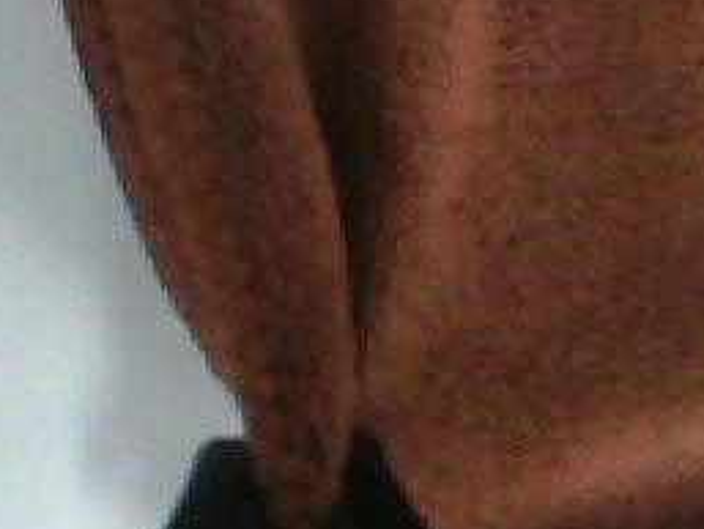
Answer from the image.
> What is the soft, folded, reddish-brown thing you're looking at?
A piece of fabric
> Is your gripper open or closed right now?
It looks closed
> Estimate depth: point (72, 311). In cm, please.
13.1
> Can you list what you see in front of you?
I see reddish-brown fabric with folds, something dark at the bottom, and a pale background.
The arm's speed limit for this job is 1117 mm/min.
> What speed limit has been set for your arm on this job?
My arm's speed limit is 1117 mm/min.
